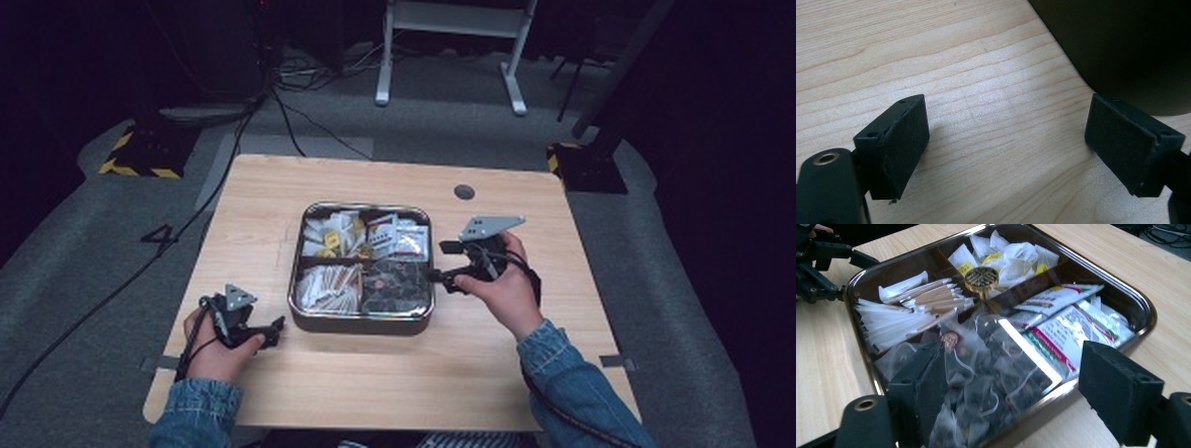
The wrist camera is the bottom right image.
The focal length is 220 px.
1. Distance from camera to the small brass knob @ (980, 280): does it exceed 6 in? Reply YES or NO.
YES
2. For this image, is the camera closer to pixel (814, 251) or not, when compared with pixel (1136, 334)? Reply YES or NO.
NO
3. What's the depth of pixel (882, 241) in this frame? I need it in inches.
16.8
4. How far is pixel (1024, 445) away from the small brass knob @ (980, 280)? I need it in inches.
6.2
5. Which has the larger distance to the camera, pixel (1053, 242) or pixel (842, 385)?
pixel (1053, 242)
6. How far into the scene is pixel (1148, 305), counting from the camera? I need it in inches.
8.0
